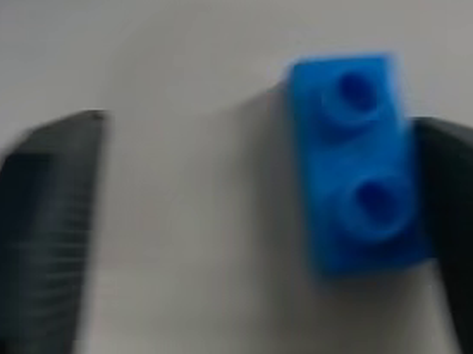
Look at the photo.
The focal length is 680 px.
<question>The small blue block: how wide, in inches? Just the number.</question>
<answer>0.7</answer>
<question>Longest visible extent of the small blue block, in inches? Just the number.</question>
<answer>1.2</answer>
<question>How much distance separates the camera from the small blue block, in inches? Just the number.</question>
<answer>3.7</answer>
